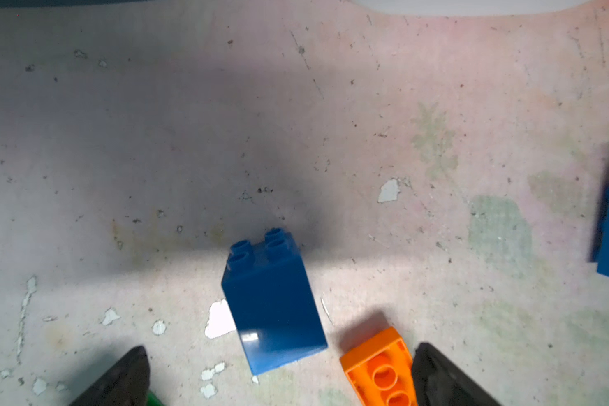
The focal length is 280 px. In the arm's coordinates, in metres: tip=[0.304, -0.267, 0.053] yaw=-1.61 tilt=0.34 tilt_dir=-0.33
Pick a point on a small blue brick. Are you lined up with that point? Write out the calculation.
Small blue brick: pixel (266, 288)
Going straight down, the gripper lands at: (275, 332)
Error right in the picture ≈ -0.004 m
Error up in the picture ≈ 0.016 m
Picture right, in the arm's axes = (cos(yaw), sin(yaw)) = (cos(-1.61), sin(-1.61)) = (-0.039, -0.999)
Picture up, in the arm's axes = (-sin(yaw), cos(yaw)) = (0.999, -0.039)
Move = error right × picture right + error up × picture up = -0.004 × (-0.039, -0.999) + 0.016 × (0.999, -0.039) = (0.016, 0.003) m
Goal = tip + move = (0.304, -0.267) + (0.016, 0.003) = (0.320, -0.264) m
Distance to move = √(0.016² + 0.003²) = 0.016 m
Lined up (within 0.02 m)? 0.016 < 0.02, so yes
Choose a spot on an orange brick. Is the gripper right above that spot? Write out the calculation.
Orange brick: pixel (376, 365)
Going straight down, the gripper lands at: (275, 332)
Error right in the picture ≈ 0.051 m
Error up in the picture ≈ -0.033 m
Picture right, in the arm's axes = (cos(yaw), sin(yaw)) = (cos(-1.61), sin(-1.61)) = (-0.039, -0.999)
Picture up, in the arm's axes = (-sin(yaw), cos(yaw)) = (0.999, -0.039)
Move = error right × picture right + error up × picture up = 0.051 × (-0.039, -0.999) + (-0.033) × (0.999, -0.039) = (-0.035, -0.050) m
Goal = tip + move = (0.304, -0.267) + (-0.035, -0.050) = (0.269, -0.317) m
Distance to move = √((-0.035)² + (-0.050)²) = 0.061 m
Lined up (within 0.02 m)? 0.061 ≥ 0.02, so no
